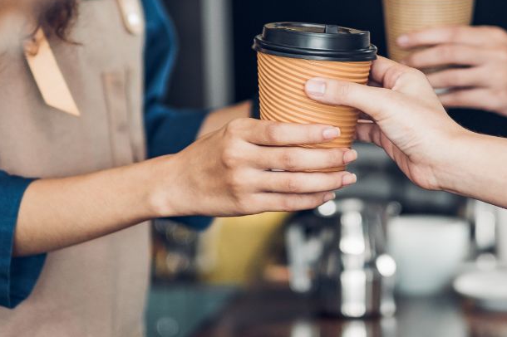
(1) Give the true size of the black plastic lid seen at [315, 42] along its longest axis. Use millimeters.
Solution: 88 mm
(2) Please compute the straight-line distance between the kraft paper cup seen at [306, 66] and the black plastic lid seen at [315, 42]. Use millimeters.
Solution: 18 mm
(3) Does the kraft paper cup seen at [306, 66] surpass 50 mm in width? (Y/N)
Solution: Y
(4) What is the depth value of the black plastic lid seen at [315, 42], in millimeters?
Solution: 842 mm
